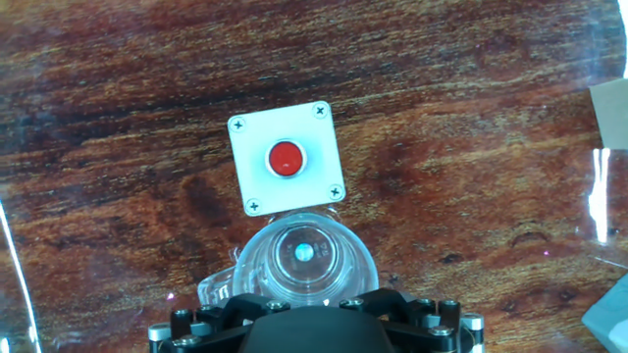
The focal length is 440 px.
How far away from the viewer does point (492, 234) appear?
1.356 ft

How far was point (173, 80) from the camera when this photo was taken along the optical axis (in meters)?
0.40

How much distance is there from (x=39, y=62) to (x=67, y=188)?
0.375ft

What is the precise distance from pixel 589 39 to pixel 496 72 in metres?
0.09

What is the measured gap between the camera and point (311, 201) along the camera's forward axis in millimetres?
322

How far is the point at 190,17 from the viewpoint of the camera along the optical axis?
1.295 ft

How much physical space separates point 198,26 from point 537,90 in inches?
12.27

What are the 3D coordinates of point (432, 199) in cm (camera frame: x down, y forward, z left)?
(1.6, 41.0, -10.6)

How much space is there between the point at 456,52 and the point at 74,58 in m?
0.34

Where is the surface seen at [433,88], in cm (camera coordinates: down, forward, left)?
(-8.6, 40.5, -10.5)

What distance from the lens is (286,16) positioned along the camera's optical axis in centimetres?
39.7

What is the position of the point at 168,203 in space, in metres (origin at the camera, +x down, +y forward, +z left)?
(0.019, 0.403, 0.136)

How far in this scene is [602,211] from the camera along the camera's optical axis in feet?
1.36

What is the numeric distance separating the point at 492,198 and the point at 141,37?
349 millimetres

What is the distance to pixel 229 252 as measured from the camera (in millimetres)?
407

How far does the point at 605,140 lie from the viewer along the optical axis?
406mm

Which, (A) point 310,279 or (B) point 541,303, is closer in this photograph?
(A) point 310,279

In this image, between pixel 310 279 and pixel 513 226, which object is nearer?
pixel 310 279

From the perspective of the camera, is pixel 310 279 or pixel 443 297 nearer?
pixel 310 279

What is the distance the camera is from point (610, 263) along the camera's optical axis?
1.372 feet

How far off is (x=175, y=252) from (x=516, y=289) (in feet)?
1.04
